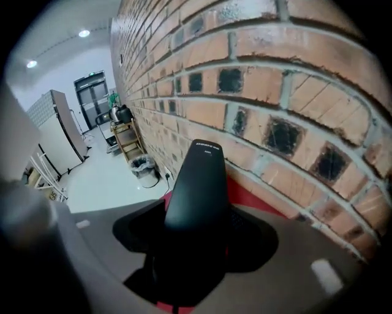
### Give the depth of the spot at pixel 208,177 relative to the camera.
The picture puts the spot at pixel 208,177 at a depth of 10.9 cm.

